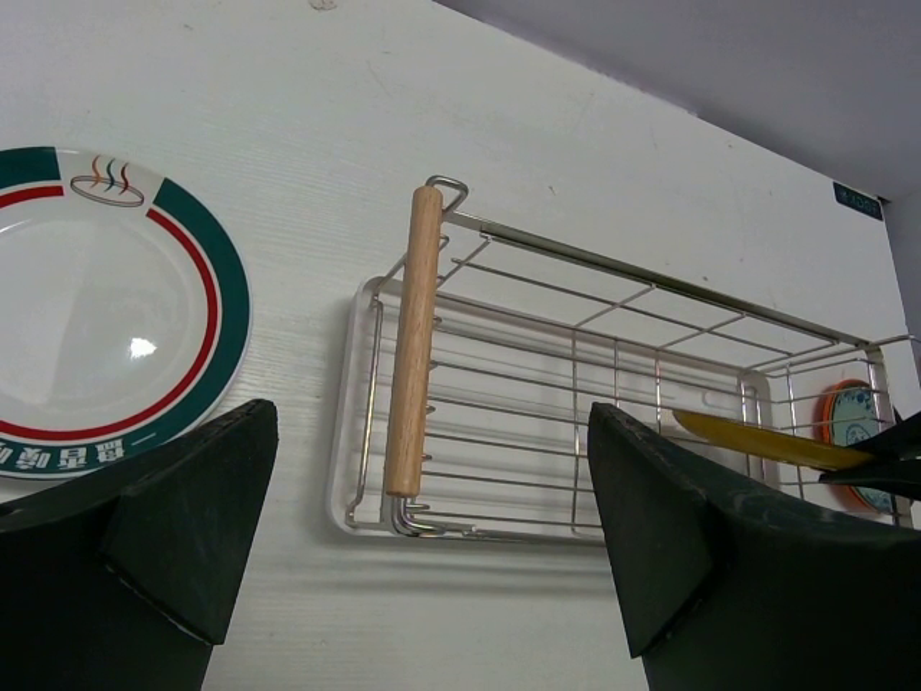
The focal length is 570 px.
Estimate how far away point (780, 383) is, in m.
0.622
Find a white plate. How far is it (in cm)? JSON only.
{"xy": [125, 291], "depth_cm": 35.4}
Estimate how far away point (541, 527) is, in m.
0.443
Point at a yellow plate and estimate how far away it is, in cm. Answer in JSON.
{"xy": [724, 432], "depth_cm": 40.3}
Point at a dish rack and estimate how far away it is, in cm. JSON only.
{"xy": [487, 341], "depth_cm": 46.2}
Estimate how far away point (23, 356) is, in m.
0.323
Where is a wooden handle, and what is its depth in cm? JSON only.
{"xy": [420, 274], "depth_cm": 25.5}
